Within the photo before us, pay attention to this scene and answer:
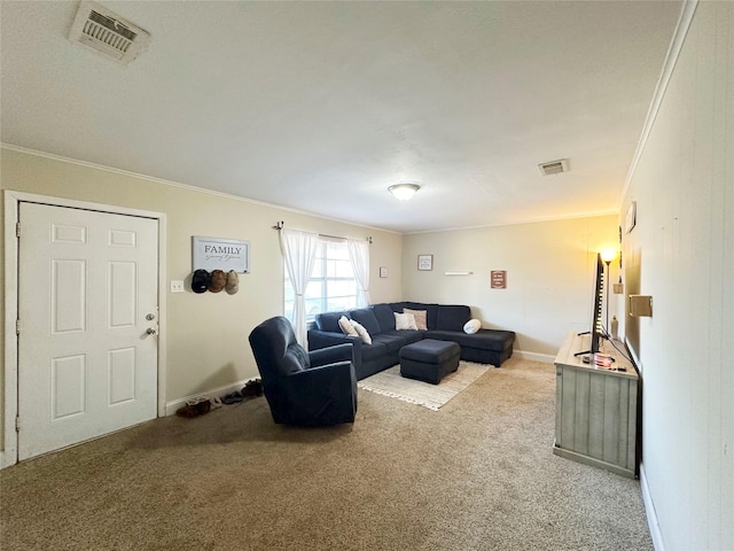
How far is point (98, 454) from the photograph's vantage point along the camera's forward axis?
247cm

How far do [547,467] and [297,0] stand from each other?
313cm

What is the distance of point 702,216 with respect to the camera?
1.01 m

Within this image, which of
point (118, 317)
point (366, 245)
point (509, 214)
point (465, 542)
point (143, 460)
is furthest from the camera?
point (366, 245)

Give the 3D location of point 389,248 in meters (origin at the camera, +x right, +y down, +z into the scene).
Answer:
(0.47, -0.56, 6.42)

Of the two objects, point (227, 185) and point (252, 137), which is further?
point (227, 185)

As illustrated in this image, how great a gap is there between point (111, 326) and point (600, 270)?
173 inches

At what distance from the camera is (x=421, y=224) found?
5645mm

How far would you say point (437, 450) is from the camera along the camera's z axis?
8.25 feet

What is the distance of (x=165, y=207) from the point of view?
3.17m

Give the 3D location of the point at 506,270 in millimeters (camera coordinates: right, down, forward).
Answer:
(2474, -92, 5453)

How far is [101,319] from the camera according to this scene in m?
2.75

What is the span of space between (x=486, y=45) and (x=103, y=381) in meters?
3.76

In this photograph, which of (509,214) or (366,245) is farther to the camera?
(366,245)

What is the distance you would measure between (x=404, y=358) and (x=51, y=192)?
13.1ft

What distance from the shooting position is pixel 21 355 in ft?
7.80

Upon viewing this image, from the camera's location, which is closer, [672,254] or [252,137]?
[672,254]

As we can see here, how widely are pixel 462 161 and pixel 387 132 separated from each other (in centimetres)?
83

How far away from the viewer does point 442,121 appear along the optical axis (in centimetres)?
191

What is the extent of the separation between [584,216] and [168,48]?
17.7 ft

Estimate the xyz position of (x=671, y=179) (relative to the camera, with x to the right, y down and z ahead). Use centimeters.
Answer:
(141, -44, 142)

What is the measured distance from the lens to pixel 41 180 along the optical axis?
96.9 inches

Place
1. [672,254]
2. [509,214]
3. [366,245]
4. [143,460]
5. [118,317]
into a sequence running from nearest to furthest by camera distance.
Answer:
[672,254]
[143,460]
[118,317]
[509,214]
[366,245]
